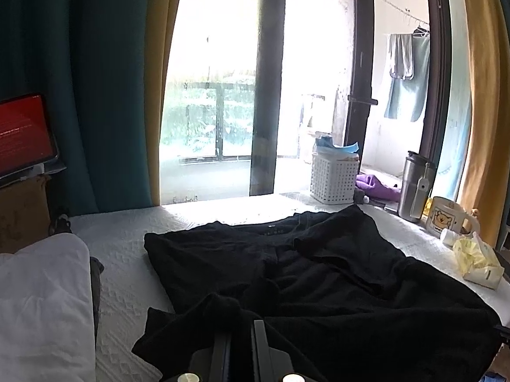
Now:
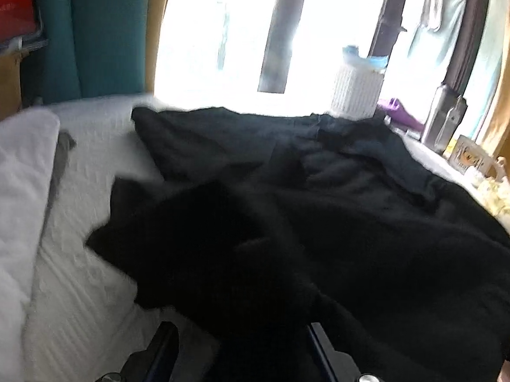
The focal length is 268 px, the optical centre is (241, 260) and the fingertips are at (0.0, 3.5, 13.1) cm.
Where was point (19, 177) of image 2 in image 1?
[70, 305]
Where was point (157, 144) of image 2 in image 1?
[167, 275]
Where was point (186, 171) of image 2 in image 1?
[190, 302]
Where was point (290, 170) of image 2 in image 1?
[265, 292]
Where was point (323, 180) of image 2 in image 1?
[295, 290]
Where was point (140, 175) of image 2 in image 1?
[158, 301]
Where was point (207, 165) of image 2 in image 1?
[204, 293]
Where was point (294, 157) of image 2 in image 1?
[267, 281]
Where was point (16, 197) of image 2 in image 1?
[71, 322]
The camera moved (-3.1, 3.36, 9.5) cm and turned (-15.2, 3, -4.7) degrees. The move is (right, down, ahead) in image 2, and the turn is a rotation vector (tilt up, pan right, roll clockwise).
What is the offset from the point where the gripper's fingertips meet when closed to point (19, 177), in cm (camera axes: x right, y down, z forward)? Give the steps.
Match in image 1: (70, 305)
Lens distortion: too large to triangulate
Depth by eye: about 15.3 cm
Right of the camera: about -17.9 cm
Down from the camera: about -6.7 cm
Offset = (right, down, depth) - fingertips = (-17.9, -6.7, 15.3) - (0.0, 3.5, 13.1) = (-17.9, -10.2, 2.2) cm
Is that point where the fingertips would close? no
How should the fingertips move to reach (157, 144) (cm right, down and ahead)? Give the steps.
Match in image 1: (167, 275)
Lens distortion: too large to triangulate
Depth by eye: about 22.3 cm
Right of the camera: about -7.8 cm
Down from the camera: about -10.7 cm
Offset = (right, down, depth) - fingertips = (-7.8, -10.7, 22.3) - (0.0, 3.5, 13.1) = (-7.8, -14.2, 9.2) cm
Is that point where the fingertips would close? no
